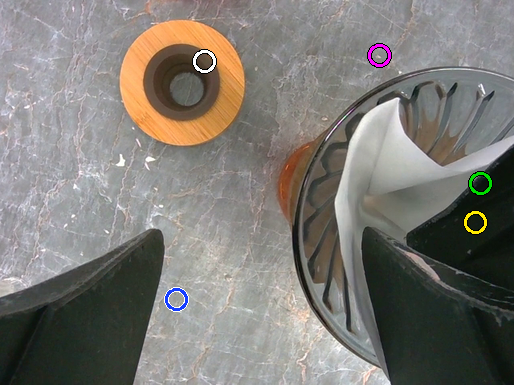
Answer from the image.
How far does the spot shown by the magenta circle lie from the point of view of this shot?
approx. 30.6 cm
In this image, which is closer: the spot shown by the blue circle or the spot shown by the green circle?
the spot shown by the green circle
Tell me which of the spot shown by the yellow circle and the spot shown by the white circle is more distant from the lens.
the spot shown by the white circle
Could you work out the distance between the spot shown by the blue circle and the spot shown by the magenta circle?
approx. 28.6 cm
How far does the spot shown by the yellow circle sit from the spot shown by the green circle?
approx. 1.6 cm
